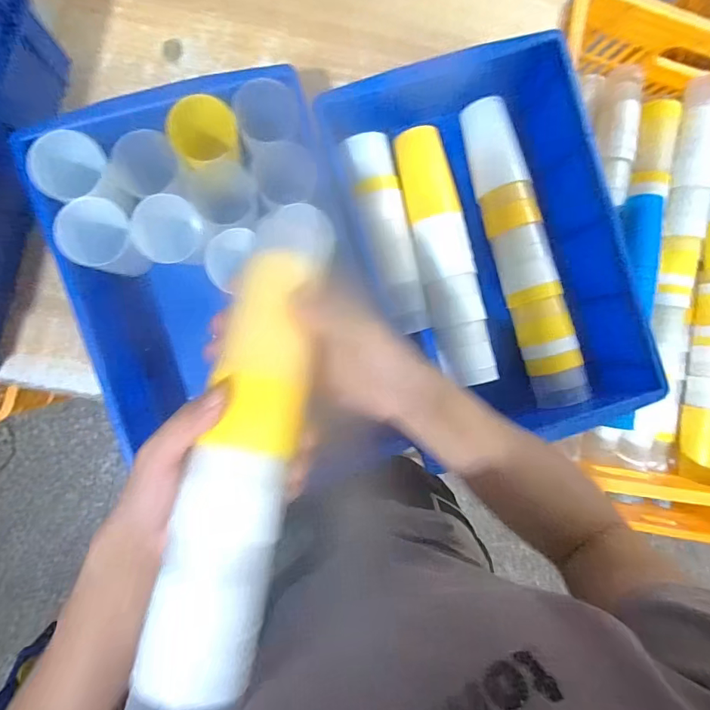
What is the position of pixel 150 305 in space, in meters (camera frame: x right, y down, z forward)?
(-0.231, -0.056, 0.506)

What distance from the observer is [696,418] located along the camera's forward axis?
0.72 metres

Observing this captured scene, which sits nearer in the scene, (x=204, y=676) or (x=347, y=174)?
(x=204, y=676)

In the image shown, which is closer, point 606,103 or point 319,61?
point 319,61

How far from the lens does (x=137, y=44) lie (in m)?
0.53

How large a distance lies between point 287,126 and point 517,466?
1.277 ft

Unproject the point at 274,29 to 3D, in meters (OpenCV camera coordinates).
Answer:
(-0.100, -0.406, 0.557)

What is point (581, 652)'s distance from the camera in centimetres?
21.7

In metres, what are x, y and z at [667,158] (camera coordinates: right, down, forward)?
(0.484, -0.304, 0.693)

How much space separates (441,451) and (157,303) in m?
0.36

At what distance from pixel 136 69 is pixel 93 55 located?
0.158ft

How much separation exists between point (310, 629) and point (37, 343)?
447 millimetres

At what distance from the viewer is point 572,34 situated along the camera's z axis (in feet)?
1.88

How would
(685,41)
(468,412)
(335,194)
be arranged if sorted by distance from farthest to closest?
1. (685,41)
2. (335,194)
3. (468,412)

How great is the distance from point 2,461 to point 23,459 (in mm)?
52

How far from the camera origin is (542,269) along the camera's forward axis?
511 mm

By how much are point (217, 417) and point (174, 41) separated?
52.3 cm

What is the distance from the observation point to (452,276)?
511 mm

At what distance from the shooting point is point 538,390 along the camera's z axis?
1.760 feet

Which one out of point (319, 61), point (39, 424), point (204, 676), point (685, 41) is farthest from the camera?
point (39, 424)

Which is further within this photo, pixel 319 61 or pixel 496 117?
pixel 319 61

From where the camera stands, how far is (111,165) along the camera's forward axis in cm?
42.3

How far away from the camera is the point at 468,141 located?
52.7cm
